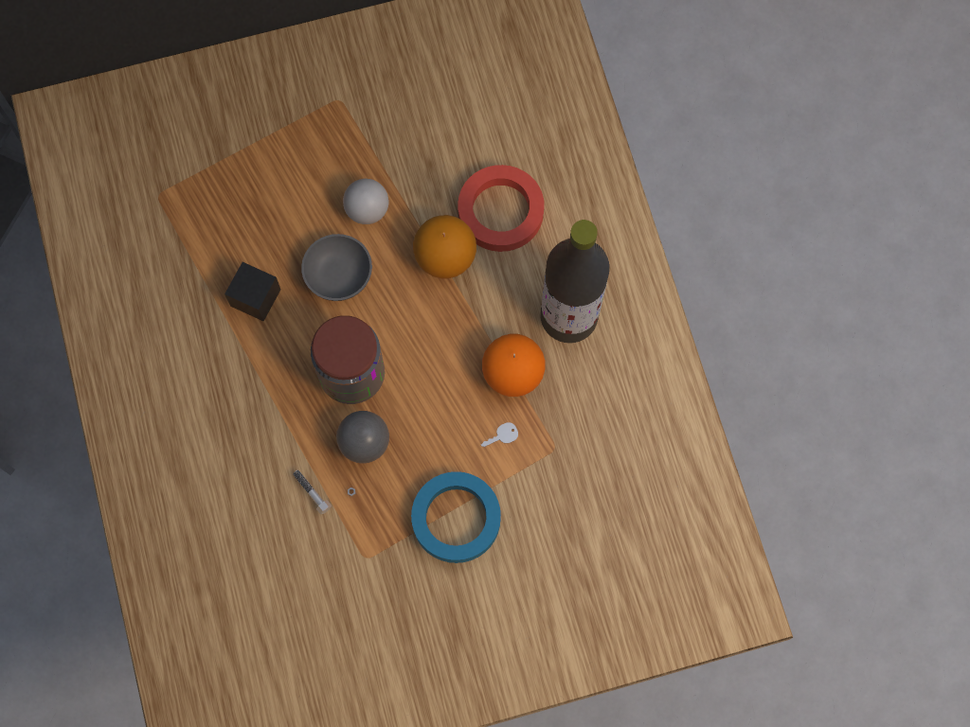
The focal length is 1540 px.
Input: Depth to the ball near (366, 201), please. (in feet)
Output: 6.6 ft
Input: nearer the camera? the surface at (758, 294) or the key near (504, 434)
Output: The key near (504, 434)
Input: What is the distance between the camera and the jar near (348, 360)? (in feet)
Output: 6.2 ft
Input: I want to know how far the surface at (683, 404) is from the camera. (in feet)
Output: 6.5 ft
Input: Estimate the true distance between the jar near (348, 360) and the surface at (683, 404). (in feet)
Output: 1.4 ft
